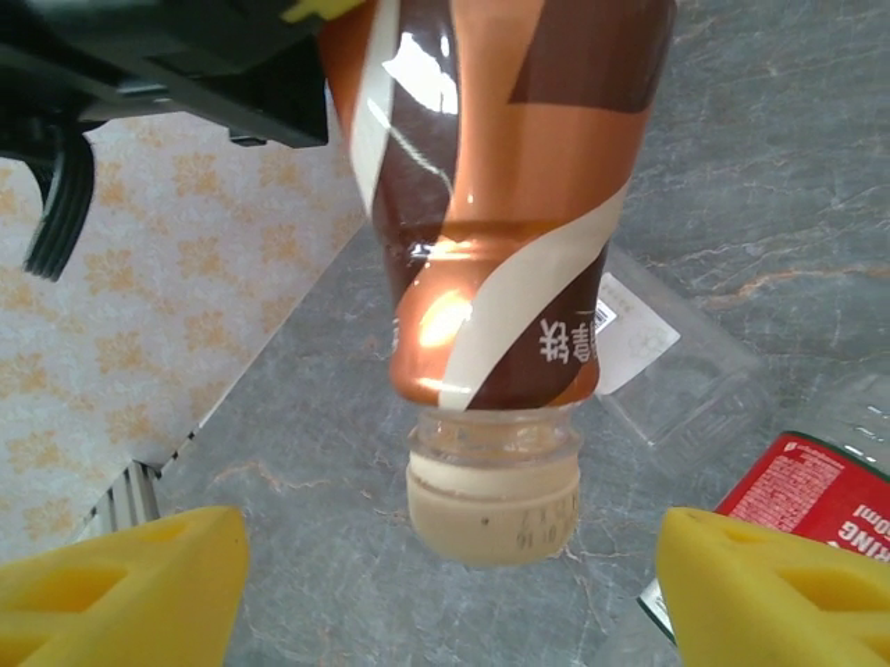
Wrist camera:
<question>Copying the photo's arrangement of the brown bottle at pixel [487, 209] and the red-label bottle at pixel [814, 507] onto a shelf, which side would the red-label bottle at pixel [814, 507] occupy, right or left?</question>
<answer>right</answer>
<question>Someone named the side of the brown bottle at pixel [487, 209] that the red-label bottle at pixel [814, 507] is on and got it right. Which side did they name, left or right?</question>
<answer>right</answer>
<question>Once the picture is rotated 180 degrees, which would have the smaller top-origin y pixel value, the brown bottle at pixel [487, 209] or the white label at pixel [654, 341]?</question>
<answer>the white label</answer>
<question>Of the statements the white label at pixel [654, 341] is nearer or the red-label bottle at pixel [814, 507] is nearer, regarding closeness to the lens, which one is an error?</question>
<answer>the white label is nearer</answer>
<question>If the screen darkens row by row starting at the top, which of the red-label bottle at pixel [814, 507] or the brown bottle at pixel [487, 209] goes dark first?</question>
<answer>the brown bottle</answer>
